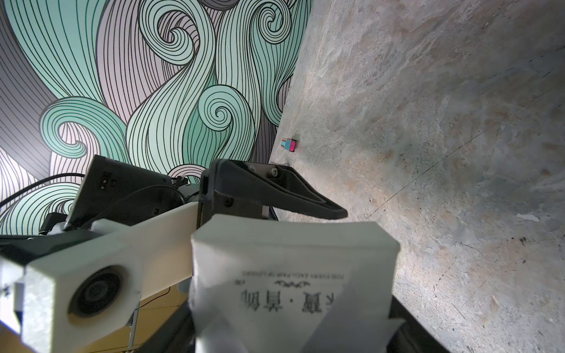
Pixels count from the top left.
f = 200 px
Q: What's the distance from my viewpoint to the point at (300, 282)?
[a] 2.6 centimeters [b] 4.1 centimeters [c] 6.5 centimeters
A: c
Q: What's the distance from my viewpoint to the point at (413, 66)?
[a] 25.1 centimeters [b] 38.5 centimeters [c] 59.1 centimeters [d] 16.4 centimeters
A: a
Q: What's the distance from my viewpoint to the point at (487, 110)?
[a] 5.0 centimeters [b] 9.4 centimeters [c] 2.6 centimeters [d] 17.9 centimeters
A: d
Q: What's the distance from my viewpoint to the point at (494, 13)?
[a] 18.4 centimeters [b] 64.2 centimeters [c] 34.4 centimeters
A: a
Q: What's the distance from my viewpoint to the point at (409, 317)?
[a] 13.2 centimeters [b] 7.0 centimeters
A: b
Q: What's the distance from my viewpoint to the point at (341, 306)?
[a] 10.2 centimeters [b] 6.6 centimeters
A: b
